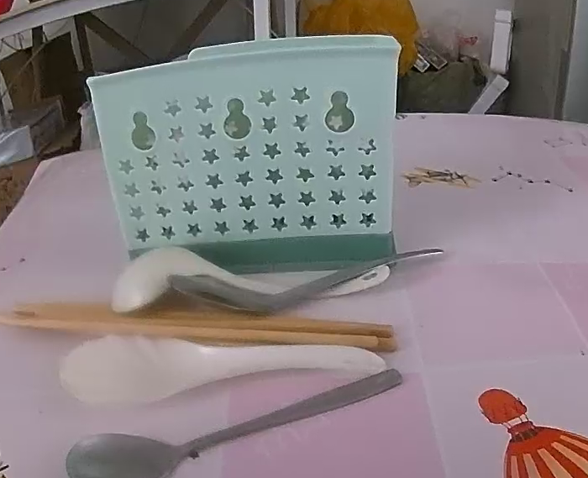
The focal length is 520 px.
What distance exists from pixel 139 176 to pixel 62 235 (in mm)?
166

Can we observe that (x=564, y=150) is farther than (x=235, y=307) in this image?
Yes

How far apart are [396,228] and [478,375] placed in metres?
0.16

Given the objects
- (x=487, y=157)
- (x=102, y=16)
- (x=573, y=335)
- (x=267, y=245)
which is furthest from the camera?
(x=102, y=16)

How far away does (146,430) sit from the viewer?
0.766 feet

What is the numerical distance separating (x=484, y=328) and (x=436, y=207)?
15.3 cm

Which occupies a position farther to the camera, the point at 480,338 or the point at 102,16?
the point at 102,16

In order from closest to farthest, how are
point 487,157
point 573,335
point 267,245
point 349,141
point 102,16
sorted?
point 573,335, point 349,141, point 267,245, point 487,157, point 102,16

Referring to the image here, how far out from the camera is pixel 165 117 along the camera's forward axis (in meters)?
0.30

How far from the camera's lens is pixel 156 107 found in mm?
296

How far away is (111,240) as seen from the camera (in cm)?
41.4

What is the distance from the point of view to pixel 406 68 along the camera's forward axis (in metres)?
1.82

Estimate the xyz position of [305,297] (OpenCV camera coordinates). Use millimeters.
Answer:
(7, 35, 310)

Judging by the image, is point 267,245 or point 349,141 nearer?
point 349,141

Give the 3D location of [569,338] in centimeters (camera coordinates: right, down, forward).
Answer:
(15.5, 5.2, 25.7)

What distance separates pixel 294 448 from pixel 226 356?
70mm

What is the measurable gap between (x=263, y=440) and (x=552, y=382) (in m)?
0.15

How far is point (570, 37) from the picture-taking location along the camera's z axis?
1.55 meters

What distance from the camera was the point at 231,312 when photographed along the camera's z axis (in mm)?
302

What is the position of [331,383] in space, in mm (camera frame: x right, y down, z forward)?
(18, 71, 248)

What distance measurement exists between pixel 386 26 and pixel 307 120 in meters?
1.66

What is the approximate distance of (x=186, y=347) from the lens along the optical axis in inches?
10.92

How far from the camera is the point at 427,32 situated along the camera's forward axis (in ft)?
6.79
